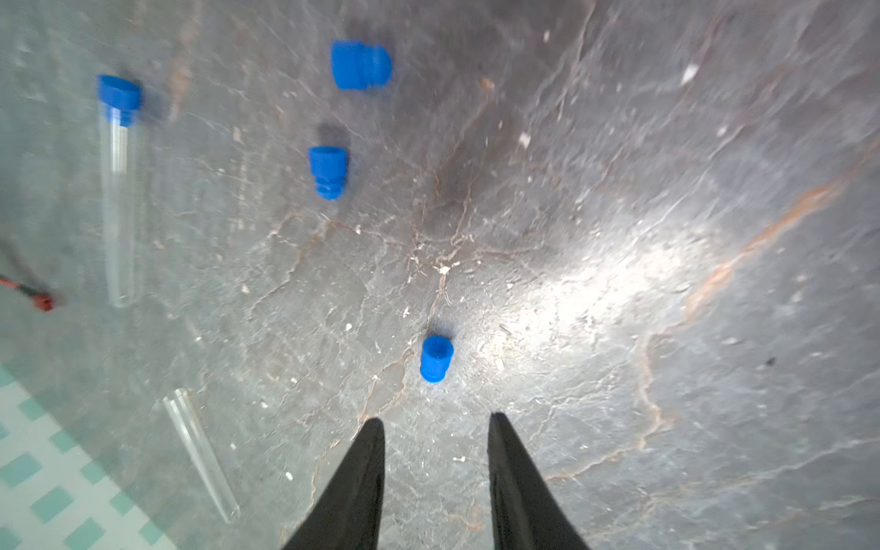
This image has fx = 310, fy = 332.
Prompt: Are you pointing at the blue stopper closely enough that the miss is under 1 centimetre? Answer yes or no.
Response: no

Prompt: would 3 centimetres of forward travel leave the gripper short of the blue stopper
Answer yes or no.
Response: yes

